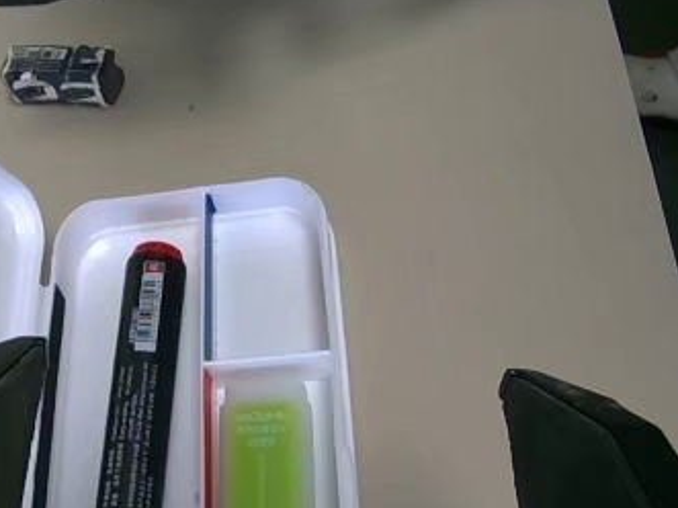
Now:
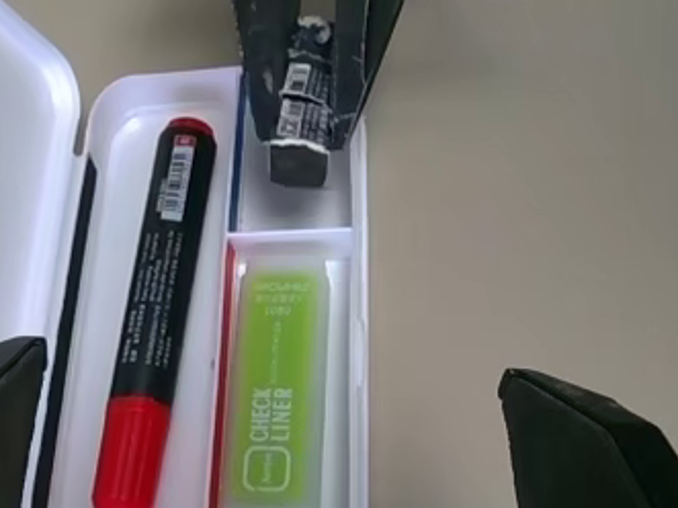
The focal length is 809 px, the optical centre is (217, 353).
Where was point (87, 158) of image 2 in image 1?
[54, 287]
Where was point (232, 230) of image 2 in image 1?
[208, 358]
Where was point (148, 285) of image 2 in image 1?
[125, 422]
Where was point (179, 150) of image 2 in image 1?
[148, 277]
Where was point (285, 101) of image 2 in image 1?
moved
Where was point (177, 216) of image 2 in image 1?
[150, 346]
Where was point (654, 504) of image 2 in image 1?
on the gripper
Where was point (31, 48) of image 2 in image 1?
out of view
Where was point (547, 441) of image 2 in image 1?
on the gripper
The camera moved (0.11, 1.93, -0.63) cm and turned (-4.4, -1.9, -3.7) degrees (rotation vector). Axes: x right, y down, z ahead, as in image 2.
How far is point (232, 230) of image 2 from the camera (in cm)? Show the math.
In image 1: (208, 358)
Lens distortion: small
With the camera's turn undone = (208, 358) rotated by (4.4, 1.9, 3.7) degrees = (237, 296)
Parallax in y = 296 − 230 = 66 px
Pixels from centre = 296 − 353 = -57 px
Depth = (focal length × move down − pixels from centre × move ahead) / parallax = (809 × 1.93 − (-57) × (-0.63)) / 66 = (1561.37 − 35.91) / 66 = 1525.46 / 66 = 23.1 cm
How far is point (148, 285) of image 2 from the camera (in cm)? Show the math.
In image 1: (125, 422)
Lens distortion: small
With the camera's turn undone = (125, 422) rotated by (4.4, 1.9, 3.7) degrees = (150, 354)
Parallax in y = 354 − 285 = 69 px
Pixels from centre = 354 − 353 = 1 px
Depth = (focal length × move down − pixels from centre × move ahead) / parallax = (809 × 1.93 − 1 × (-0.63)) / 69 = (1561.37 − (-0.63)) / 69 = 1562 / 69 = 22.6 cm
